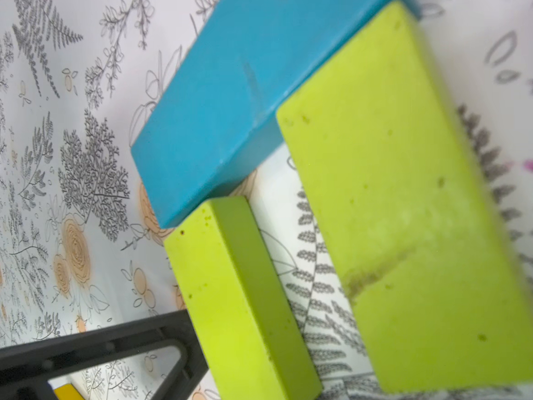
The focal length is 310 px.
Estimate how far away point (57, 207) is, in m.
0.199
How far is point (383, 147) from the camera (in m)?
0.054
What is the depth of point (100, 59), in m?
0.134
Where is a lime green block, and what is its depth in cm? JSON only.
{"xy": [426, 263], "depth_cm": 5.3}
